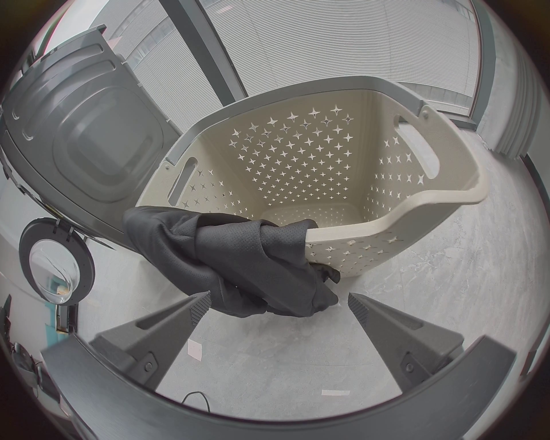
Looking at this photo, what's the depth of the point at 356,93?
about 7 inches
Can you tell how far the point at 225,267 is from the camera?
about 5 inches
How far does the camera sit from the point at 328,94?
about 8 inches
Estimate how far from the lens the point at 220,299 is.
about 6 inches
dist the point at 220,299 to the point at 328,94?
about 13 inches
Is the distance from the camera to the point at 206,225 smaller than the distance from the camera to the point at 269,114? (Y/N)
Y
